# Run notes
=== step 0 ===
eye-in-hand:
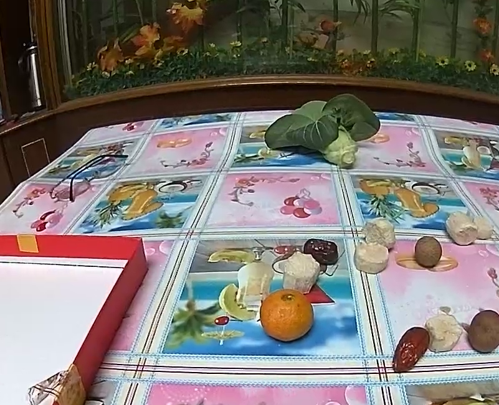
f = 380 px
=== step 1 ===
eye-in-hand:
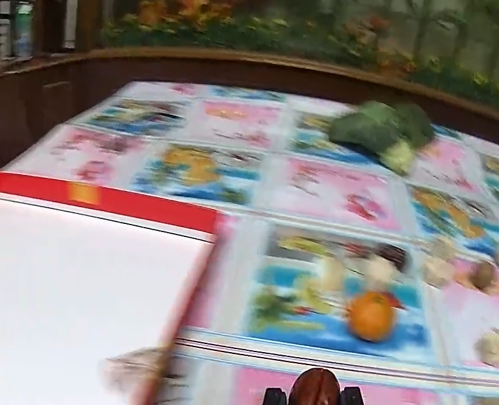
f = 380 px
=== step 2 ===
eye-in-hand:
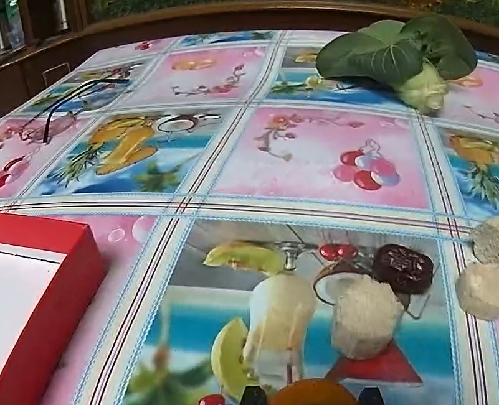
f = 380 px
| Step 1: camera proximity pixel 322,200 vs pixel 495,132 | pixel 322,200 |
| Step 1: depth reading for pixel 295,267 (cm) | 28 |
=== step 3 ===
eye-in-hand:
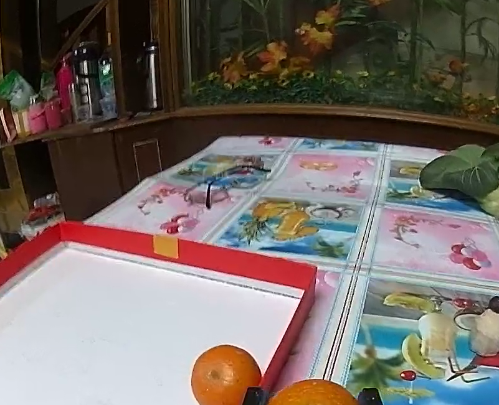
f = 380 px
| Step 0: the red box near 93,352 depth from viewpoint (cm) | 20 |
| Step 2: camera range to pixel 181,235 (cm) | 19 |
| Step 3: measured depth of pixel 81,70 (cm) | 167 |
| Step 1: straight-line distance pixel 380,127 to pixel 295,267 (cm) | 27 |
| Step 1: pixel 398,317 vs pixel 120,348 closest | pixel 120,348 |
